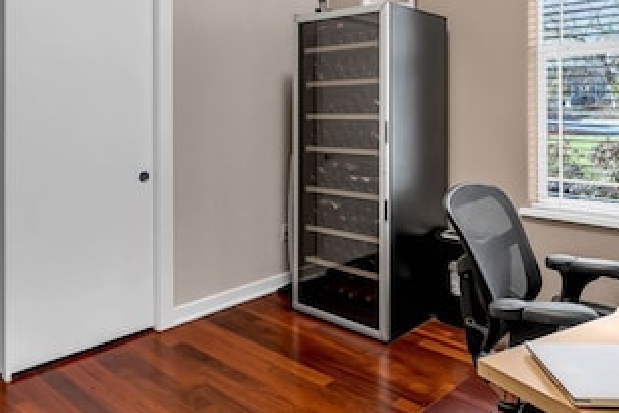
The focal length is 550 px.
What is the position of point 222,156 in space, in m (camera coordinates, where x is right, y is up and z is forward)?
(-0.52, 0.32, 3.29)

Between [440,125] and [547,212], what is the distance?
0.75m

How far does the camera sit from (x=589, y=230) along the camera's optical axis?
282 centimetres

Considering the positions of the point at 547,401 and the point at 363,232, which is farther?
the point at 363,232

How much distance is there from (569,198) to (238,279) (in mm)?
1959

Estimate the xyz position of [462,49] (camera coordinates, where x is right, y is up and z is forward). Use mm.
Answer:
(902, 935, 3154)

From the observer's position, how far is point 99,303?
2.92 m

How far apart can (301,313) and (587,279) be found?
180cm

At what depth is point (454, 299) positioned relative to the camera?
315 centimetres

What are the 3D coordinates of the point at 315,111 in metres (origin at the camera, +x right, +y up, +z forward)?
(0.04, 0.60, 3.35)

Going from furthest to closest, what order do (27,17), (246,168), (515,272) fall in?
(246,168), (27,17), (515,272)

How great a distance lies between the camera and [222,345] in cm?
299

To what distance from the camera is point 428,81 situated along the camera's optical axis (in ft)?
10.1

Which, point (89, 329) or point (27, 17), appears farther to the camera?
point (89, 329)

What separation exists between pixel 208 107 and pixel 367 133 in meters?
0.93

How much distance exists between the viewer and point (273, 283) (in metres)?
3.73

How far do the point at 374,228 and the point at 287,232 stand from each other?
2.73 feet

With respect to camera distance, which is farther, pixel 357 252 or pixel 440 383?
pixel 357 252

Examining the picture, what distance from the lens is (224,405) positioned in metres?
2.44

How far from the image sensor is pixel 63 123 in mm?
2629

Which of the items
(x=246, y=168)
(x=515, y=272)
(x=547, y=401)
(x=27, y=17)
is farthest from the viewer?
(x=246, y=168)

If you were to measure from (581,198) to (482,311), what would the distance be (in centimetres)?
147

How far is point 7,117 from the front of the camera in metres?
2.43
